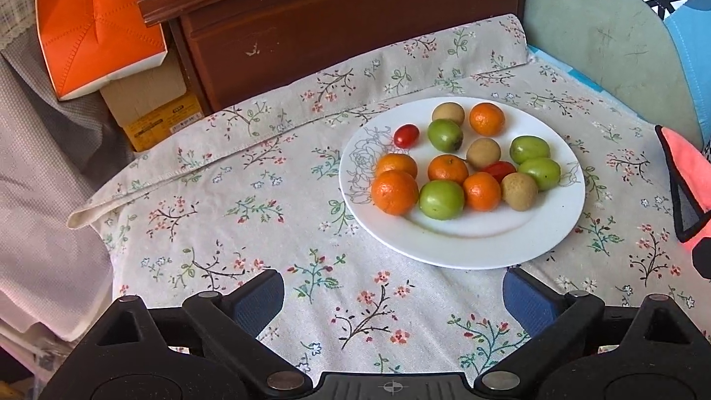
* **the white plate at (504, 236)/the orange bag at (94, 36) farther from lens:** The orange bag
* **grip width for the green fruit at (441, 198):** 31 millimetres
* **depth at the green fruit at (441, 198):** 250 millimetres
